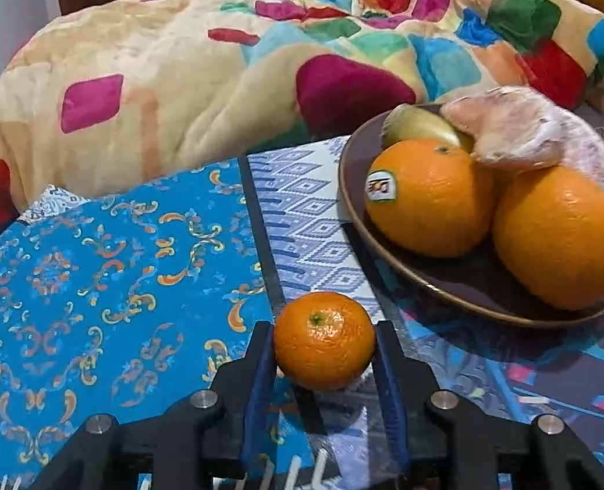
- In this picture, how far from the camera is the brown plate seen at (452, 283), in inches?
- 5.8 in
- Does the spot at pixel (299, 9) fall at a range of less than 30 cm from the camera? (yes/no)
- no
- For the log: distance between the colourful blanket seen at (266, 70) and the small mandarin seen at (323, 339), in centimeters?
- 34.8 cm
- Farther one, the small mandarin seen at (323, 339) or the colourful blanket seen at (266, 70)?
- the colourful blanket
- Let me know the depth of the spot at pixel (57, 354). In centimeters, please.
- 14.3 cm
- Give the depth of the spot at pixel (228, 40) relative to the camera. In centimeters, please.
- 44.9 cm
